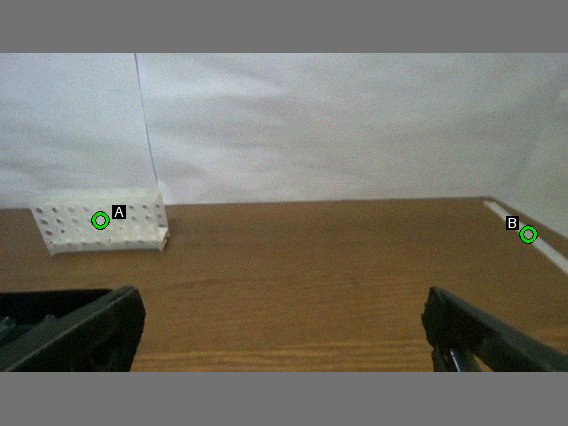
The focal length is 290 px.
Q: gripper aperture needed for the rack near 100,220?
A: 0.099 m.
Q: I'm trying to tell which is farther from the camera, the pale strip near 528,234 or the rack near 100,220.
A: The pale strip.
